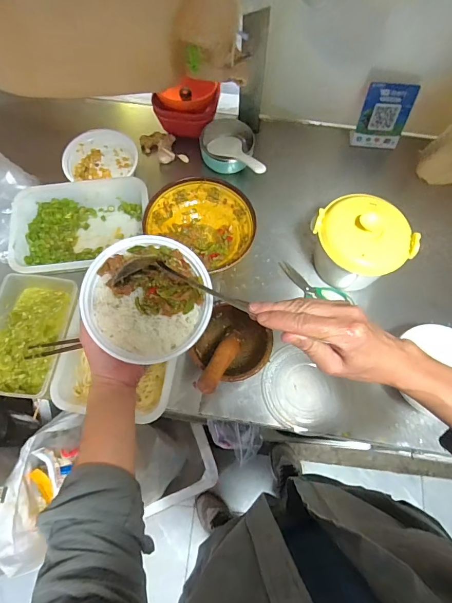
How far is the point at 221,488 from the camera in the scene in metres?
1.29

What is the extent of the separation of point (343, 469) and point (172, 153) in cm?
122.4

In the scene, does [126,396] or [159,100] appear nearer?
[126,396]

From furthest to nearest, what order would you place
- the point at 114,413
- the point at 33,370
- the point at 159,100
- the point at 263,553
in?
the point at 159,100, the point at 33,370, the point at 114,413, the point at 263,553

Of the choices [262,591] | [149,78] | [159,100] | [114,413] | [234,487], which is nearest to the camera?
[262,591]

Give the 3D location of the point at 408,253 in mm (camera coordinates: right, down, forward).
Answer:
(339, -89, 693)

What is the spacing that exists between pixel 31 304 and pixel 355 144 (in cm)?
84.8

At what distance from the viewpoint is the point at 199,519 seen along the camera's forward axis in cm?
128.7

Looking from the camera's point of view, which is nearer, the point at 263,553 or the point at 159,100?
the point at 263,553

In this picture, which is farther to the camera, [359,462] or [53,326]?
[359,462]

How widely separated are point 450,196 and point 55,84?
1.00m

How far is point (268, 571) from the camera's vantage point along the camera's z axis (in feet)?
1.06

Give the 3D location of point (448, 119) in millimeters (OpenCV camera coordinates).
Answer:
(480, -392, 805)

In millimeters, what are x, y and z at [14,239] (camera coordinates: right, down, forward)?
(-439, -128, 772)

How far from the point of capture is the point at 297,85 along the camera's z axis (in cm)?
96.8

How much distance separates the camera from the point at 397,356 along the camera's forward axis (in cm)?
37.3

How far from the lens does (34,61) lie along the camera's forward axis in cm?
88.0

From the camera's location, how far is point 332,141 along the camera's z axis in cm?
99.7

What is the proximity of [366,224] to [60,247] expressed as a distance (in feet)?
2.07

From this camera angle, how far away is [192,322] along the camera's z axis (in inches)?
19.81

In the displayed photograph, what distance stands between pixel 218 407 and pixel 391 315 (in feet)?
1.57

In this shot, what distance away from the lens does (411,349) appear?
1.251 feet

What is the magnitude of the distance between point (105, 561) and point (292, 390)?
0.45 m
